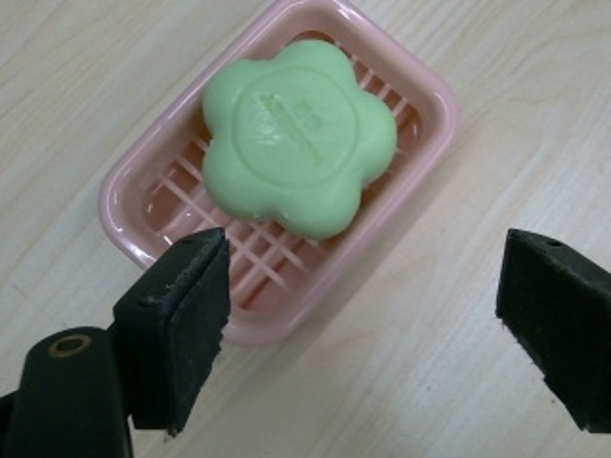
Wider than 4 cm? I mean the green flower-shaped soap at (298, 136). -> Yes.
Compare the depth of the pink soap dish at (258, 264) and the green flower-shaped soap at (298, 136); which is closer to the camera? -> the green flower-shaped soap
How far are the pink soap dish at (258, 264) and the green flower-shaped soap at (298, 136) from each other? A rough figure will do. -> Roughly 2 in.
